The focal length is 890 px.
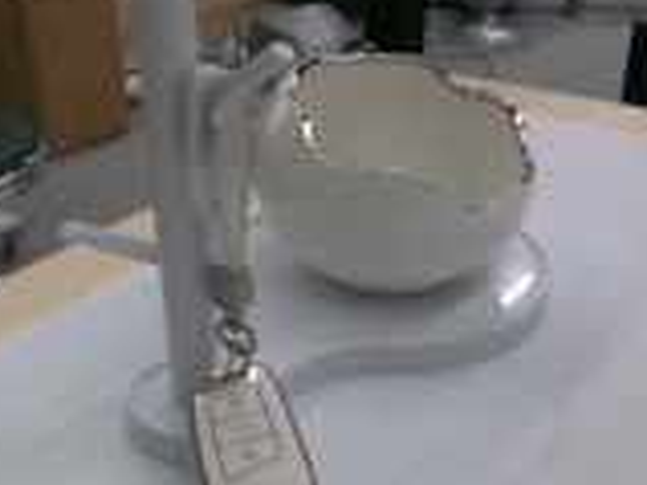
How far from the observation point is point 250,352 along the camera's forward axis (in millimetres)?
360

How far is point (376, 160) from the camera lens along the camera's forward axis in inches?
19.00

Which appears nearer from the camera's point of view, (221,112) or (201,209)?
(221,112)

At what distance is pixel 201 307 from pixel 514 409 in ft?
0.466

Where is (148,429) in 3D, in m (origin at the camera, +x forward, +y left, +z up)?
(0.342, 0.070, -0.074)

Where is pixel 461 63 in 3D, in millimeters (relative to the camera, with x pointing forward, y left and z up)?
(3201, -480, 631)

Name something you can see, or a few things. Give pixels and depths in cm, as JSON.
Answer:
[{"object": "strap", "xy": [225, 197], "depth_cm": 30.5}, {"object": "white stand", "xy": [152, 42], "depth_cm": 28.7}, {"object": "key fob", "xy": [258, 454], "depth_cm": 32.5}]

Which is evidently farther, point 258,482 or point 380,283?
point 380,283

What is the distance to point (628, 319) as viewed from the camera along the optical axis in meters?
0.444

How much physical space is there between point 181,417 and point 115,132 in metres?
2.225

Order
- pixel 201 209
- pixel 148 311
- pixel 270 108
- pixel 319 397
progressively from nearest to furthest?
pixel 201 209 → pixel 319 397 → pixel 270 108 → pixel 148 311

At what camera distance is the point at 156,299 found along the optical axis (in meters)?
0.455

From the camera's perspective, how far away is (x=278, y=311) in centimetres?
42.2

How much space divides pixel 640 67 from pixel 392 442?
6.576 ft

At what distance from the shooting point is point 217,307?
1.102 ft

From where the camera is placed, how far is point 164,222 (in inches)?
12.35

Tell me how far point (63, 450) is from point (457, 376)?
17.4 centimetres

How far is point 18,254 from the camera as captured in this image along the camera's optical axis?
187.8 centimetres
